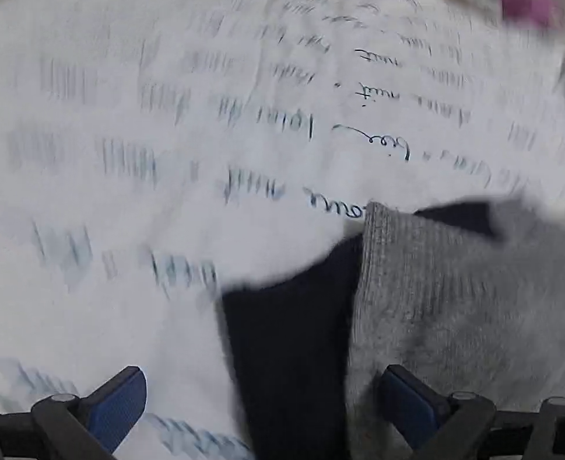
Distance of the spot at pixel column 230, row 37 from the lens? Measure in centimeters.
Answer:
34.7 cm
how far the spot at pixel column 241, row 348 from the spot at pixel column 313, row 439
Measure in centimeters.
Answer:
4.5 cm
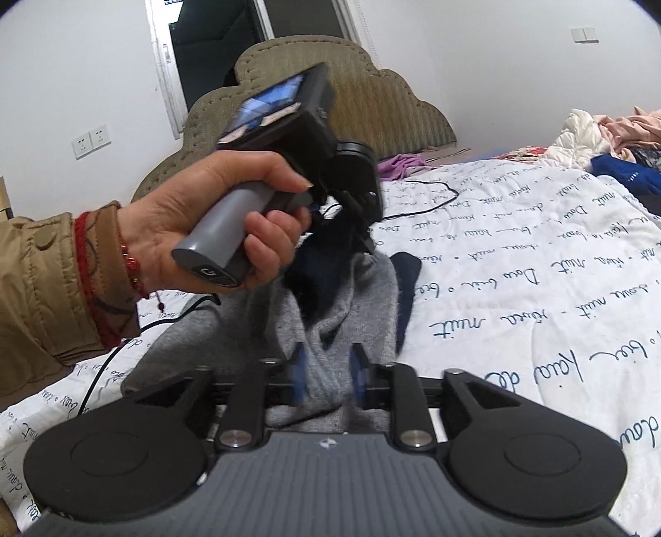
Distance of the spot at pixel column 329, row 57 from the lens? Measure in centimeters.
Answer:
133.2 cm
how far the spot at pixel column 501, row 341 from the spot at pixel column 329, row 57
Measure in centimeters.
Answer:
166.6 cm
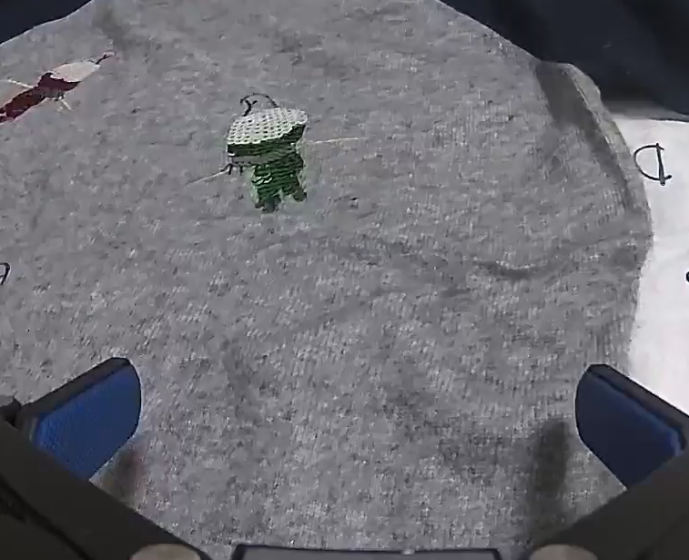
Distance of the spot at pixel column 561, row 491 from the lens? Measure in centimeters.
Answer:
15.4 cm
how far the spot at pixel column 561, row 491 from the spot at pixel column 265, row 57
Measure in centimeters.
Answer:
24.5 cm
